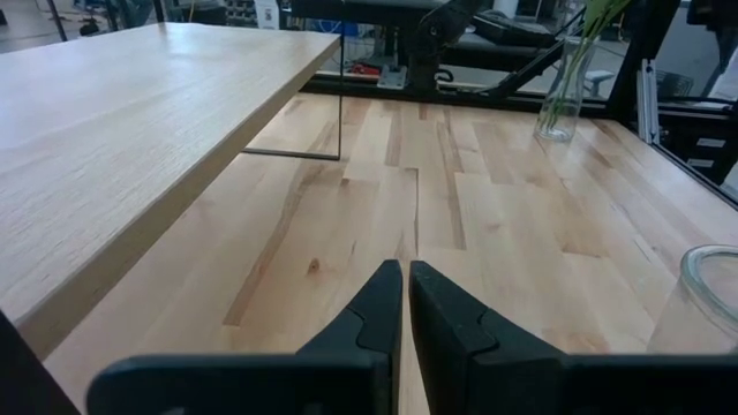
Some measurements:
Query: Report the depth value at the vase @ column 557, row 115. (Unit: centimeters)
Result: about 55.9 cm
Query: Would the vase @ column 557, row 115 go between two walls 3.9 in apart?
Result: yes
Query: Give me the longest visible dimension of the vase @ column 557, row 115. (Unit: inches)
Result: about 5.7 in
